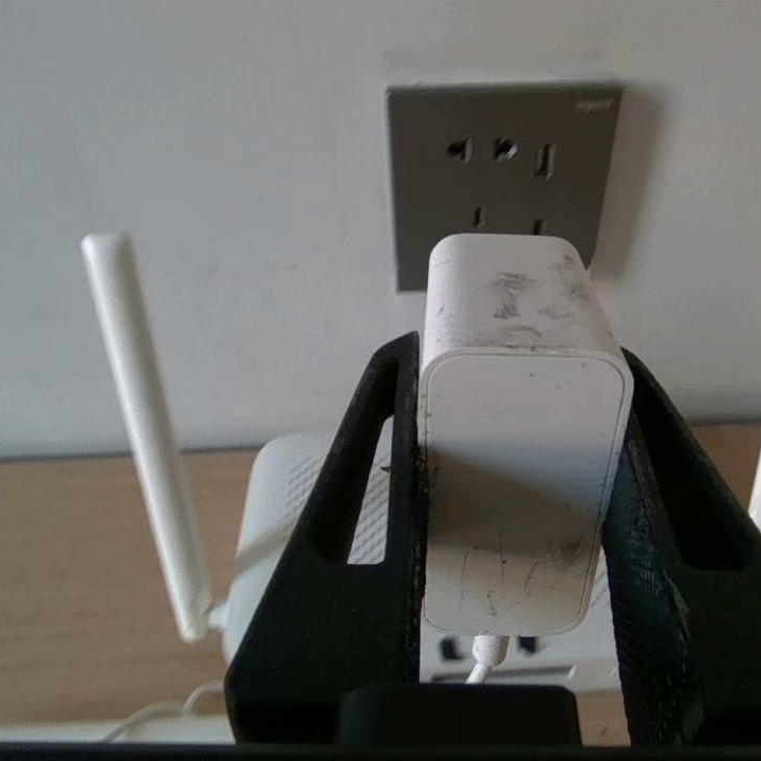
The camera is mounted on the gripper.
Compared to the dark grey wall socket at column 499, row 146, which way vertically is the white adapter at column 526, row 378 in the image, down or up?
down
Does the white adapter at column 526, row 378 measure over 1 centimeter across?
yes
For the white adapter at column 526, row 378 to reach the dark grey wall socket at column 499, row 146, which depth direction relative to the camera is needed: farther or closer?
farther
